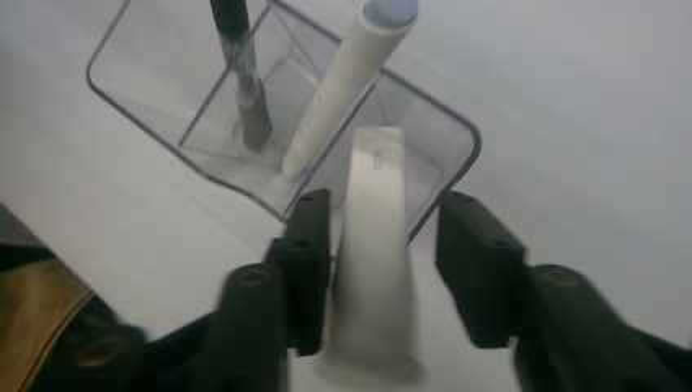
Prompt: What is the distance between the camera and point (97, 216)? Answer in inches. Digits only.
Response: 9.6

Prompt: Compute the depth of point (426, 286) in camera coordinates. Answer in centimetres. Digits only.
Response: 20.2

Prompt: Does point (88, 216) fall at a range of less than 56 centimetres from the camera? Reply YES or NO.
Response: YES

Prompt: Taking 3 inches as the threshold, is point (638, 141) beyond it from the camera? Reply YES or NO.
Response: YES

